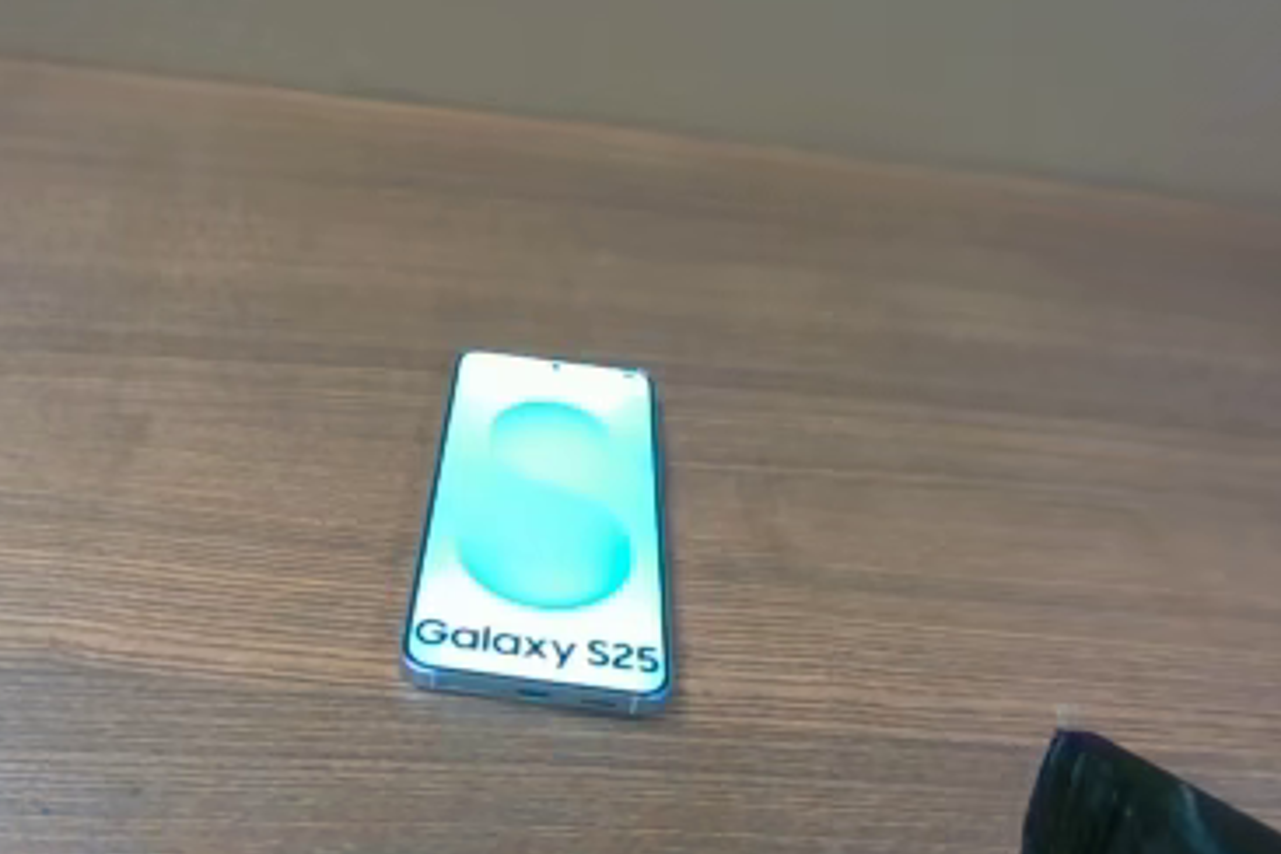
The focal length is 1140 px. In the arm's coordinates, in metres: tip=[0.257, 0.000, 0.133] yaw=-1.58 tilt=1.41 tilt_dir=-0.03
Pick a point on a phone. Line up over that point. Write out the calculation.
Phone: pixel (540, 589)
Where the gripper would land: below the picture
Offset right in the picture ≈ 0.028 m
Offset up in the picture ≈ 0.163 m
Picture right, in the arm's axes = (cos(yaw), sin(yaw)) = (cos(-1.58), sin(-1.58)) = (-0.009, -1.000)
Picture up, in the arm's axes = (-sin(yaw), cos(yaw)) = (1.000, -0.009)
Move = offset right * picture right + offset up * picture up = 0.028 * (-0.009, -1.000) + 0.163 * (1.000, -0.009) = (0.163, -0.029) m
New position = tip + move = (0.257, 0.000) + (0.163, -0.029) = (0.420, -0.029) m
Distance to move = sqrt(0.163^2 + (-0.029)^2) = 0.166 m
Lined up to begin with (within 0.02 m)? 0.166 >= 0.02, so no
